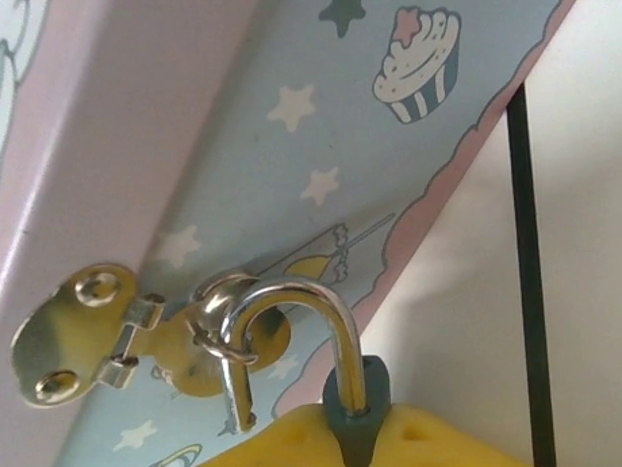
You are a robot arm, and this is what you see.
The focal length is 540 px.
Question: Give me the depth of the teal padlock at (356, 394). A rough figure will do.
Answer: Approximately 0.08 meters

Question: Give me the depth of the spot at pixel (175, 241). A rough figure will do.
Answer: Approximately 0.07 meters

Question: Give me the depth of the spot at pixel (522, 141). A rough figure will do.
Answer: Approximately 0.10 meters

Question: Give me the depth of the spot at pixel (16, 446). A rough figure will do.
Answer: Approximately 0.07 meters

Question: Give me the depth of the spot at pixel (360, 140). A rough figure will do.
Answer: Approximately 0.08 meters

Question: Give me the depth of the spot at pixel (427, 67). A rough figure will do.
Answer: Approximately 0.08 meters

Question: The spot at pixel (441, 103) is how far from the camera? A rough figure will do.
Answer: Approximately 0.09 meters

